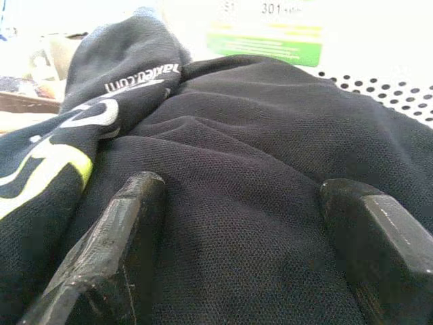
- the black cloth at column 257, row 134 minus pixel column 359, row 271 depth: 4 cm
- pixel column 180, row 287 minus pixel column 89, row 299 depth: 3 cm
- pixel column 357, row 178 depth (from camera): 10 cm
